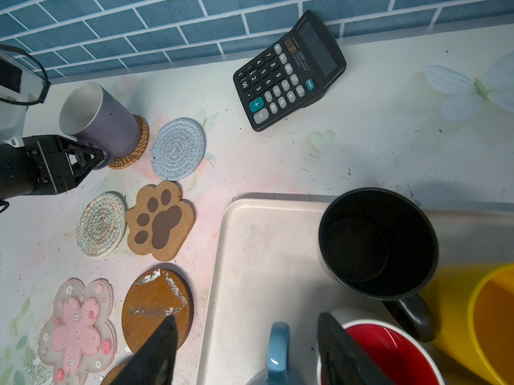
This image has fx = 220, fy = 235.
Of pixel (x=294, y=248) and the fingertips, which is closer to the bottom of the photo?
the fingertips
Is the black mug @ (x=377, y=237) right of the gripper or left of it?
right
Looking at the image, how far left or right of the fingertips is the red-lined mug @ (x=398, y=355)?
6.0 in right
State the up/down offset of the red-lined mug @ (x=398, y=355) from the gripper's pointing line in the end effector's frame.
5.3 in down
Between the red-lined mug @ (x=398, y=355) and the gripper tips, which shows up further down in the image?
the red-lined mug @ (x=398, y=355)
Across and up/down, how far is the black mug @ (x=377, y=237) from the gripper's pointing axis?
6.1 in right / 2.3 in down
